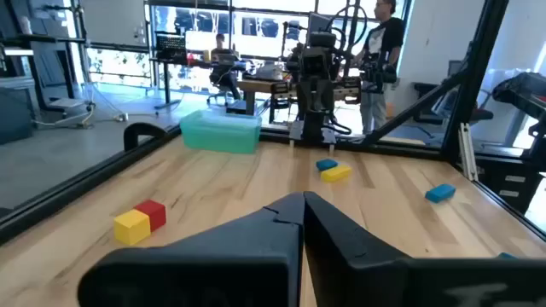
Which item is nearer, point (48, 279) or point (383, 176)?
point (48, 279)

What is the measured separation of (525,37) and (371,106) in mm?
2730

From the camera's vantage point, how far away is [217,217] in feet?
1.359

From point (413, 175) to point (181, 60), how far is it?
14.781 feet

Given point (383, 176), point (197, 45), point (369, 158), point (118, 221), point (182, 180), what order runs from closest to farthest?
point (118, 221) < point (182, 180) < point (383, 176) < point (369, 158) < point (197, 45)

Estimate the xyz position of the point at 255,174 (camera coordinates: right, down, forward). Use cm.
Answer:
(-4.1, 3.6, 56.4)

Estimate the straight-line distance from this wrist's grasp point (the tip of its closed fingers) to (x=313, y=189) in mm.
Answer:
421

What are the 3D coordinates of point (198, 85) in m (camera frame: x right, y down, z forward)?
(-1.334, -1.221, 4.761)

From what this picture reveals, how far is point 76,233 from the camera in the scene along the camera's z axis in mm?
354

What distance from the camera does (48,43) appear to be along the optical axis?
11.631 ft

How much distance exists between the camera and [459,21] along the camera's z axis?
384.3 cm

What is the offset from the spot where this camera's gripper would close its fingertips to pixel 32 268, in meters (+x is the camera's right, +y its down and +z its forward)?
(-0.274, 0.102, 0.188)

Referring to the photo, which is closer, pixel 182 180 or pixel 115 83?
pixel 182 180

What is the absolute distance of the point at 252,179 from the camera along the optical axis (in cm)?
54.2

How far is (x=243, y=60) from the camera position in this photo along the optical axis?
4.448 m

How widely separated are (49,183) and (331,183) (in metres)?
2.439

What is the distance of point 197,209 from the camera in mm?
430

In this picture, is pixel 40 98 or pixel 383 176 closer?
pixel 383 176

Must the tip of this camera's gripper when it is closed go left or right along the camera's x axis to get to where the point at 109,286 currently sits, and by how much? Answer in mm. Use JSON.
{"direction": "left", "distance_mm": 32}

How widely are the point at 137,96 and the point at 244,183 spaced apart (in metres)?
4.974

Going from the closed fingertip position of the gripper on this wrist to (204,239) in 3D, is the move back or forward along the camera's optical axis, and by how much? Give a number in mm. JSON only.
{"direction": "back", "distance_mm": 48}

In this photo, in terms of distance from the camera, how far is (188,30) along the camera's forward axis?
444.6cm

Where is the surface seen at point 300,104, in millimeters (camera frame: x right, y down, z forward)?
(53, -110, 583)

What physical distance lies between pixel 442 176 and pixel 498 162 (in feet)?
0.675

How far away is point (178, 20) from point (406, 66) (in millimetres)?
3623

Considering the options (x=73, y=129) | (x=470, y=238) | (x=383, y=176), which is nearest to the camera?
(x=470, y=238)

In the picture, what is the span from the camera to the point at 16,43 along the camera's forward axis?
10.087 feet
